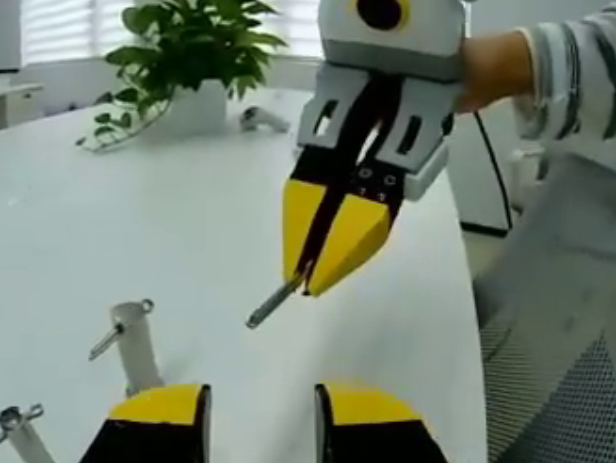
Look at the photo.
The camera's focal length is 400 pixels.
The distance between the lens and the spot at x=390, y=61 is 19.6 centimeters.
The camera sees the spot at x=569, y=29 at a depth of 23.2 centimeters.
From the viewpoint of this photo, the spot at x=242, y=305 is 31.6 centimeters away.
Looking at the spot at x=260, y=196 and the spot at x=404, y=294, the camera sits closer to the spot at x=404, y=294.
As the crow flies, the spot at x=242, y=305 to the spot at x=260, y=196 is 25.0 centimeters.
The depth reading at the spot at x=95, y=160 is 64.2 centimeters.
